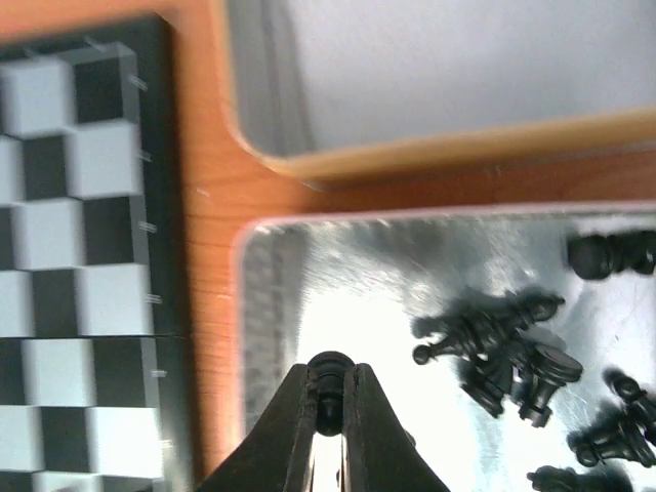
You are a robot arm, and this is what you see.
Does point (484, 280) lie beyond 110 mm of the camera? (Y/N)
Y.
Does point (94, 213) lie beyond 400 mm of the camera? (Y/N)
N.
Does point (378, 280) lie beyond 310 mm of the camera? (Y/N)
N.
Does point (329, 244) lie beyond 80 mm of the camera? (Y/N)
Y.
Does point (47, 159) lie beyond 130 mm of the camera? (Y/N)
Y.
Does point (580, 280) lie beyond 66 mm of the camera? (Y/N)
Y.
